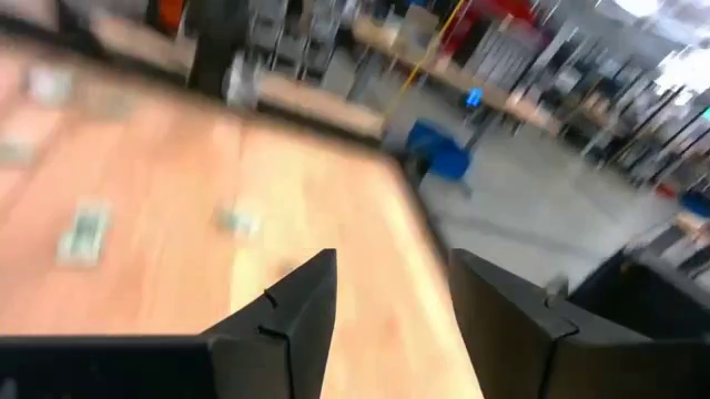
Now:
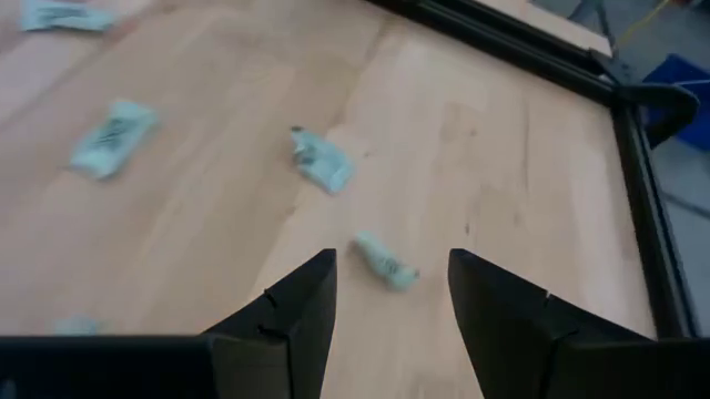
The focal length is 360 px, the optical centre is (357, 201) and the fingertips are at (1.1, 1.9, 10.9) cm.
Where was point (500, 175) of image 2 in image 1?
[347, 216]
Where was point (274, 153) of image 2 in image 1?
[207, 222]
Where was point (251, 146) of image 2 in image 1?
[189, 219]
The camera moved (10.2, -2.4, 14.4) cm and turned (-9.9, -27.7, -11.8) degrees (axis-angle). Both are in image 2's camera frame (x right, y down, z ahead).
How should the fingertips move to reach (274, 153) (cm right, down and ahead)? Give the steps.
Match in image 1: (207, 222)
Lens distortion: small
With the camera's turn undone = (207, 222) rotated by (9.9, 27.7, 11.8) degrees = (393, 148)
Shift in x = 393 − 274 = 119 px
Pixels from centre = 393 − 357 = 36 px
Depth = (focal length × move right − pixels from centre × move ahead) / shift = (360 × 10.2 − 36 × 14.4) / 119 = (3672 − 518.4) / 119 = 3153.6 / 119 = 26.5 cm
Right of the camera = (x − centre x) × depth / focal length = (274 − 357) × 26.5 / 360 = -6.1 cm
Down from the camera = (y − centre y) × depth / focal length = (153 − 201) × 26.5 / 360 = -3.5 cm
From the fingertips = (right, down, depth) − fingertips = (-6.1, -3.5, 26.5) − (1.1, 1.9, 10.9) = (-7.2, -5.4, 15.6) cm
Between the fingers? no
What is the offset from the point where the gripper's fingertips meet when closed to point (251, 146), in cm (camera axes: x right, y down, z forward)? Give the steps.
Match in image 1: (189, 219)
Lens distortion: small
With the camera's turn undone = (189, 219) rotated by (9.9, 27.7, 11.8) degrees = (378, 142)
Shift in x = 378 − 251 = 127 px
Pixels from centre = 378 − 357 = 21 px
Depth = (focal length × move right − pixels from centre × move ahead) / shift = (360 × 10.2 − 21 × 14.4) / 127 = (3672 − 302.4) / 127 = 3369.6 / 127 = 26.5 cm
Right of the camera = (x − centre x) × depth / focal length = (251 − 357) × 26.5 / 360 = -7.8 cm
Down from the camera = (y − centre y) × depth / focal length = (146 − 201) × 26.5 / 360 = -4.0 cm
From the fingertips = (right, down, depth) − fingertips = (-7.8, -4.0, 26.5) − (1.1, 1.9, 10.9) = (-8.9, -5.9, 15.6) cm
Between the fingers? no
